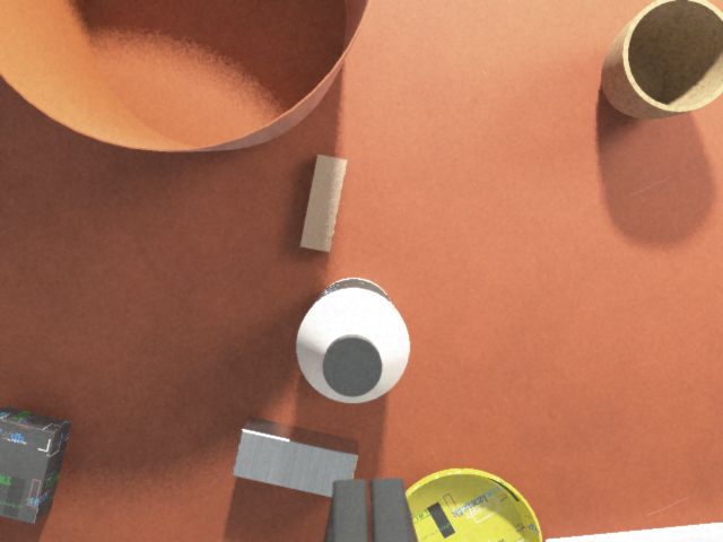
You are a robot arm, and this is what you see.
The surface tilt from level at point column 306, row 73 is 0°.
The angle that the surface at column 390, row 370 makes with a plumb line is 28°.
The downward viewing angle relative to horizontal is 87°.
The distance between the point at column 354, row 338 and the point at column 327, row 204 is 20.0 centimeters.
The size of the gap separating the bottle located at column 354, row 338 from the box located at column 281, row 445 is 6.3 centimeters.
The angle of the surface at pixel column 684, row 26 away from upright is 7°.
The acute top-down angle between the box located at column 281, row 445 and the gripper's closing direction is 15°.
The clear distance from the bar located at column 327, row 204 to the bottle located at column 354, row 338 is 2.4 centimeters.
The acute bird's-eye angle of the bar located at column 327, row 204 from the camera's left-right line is 79°.
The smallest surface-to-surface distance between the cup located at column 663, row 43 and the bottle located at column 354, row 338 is 22.2 centimeters.
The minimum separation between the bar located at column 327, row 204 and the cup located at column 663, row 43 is 20.3 centimeters.
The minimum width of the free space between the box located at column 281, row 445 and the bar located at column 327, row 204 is 14.4 centimeters.
